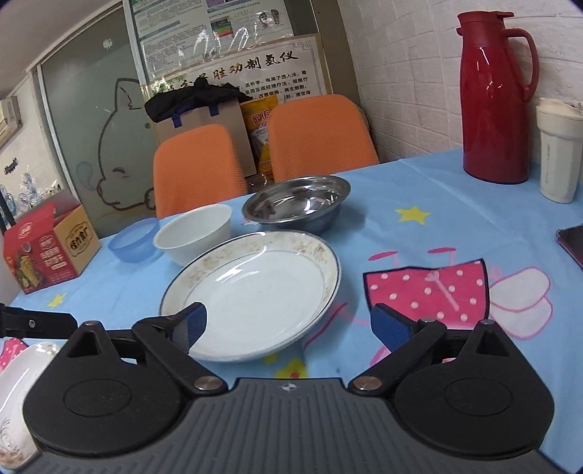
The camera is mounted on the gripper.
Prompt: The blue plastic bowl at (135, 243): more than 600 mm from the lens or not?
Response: no

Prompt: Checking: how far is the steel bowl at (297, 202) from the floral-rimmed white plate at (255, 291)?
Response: 163 mm

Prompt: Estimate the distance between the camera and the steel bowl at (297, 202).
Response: 385 mm

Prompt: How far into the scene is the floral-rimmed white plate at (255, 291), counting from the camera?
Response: 268 mm

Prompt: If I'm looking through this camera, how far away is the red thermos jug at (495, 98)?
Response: 288 mm

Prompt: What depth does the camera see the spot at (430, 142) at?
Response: 720 mm

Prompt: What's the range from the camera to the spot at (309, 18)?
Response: 1019 mm

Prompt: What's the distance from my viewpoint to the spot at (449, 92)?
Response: 536 mm

